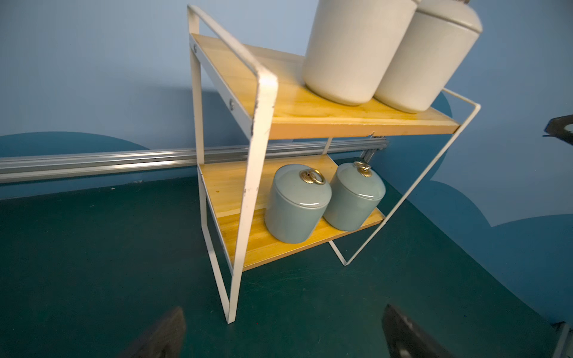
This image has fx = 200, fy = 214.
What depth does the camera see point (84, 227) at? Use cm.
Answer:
Estimated at 37.8cm.
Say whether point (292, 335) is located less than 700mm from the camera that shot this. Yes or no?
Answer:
yes
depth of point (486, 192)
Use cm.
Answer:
Its depth is about 59.6cm.
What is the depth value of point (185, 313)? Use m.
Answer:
Approximately 0.326m.
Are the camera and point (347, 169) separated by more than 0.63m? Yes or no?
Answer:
no
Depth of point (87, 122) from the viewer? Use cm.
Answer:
Looks like 38.0cm.
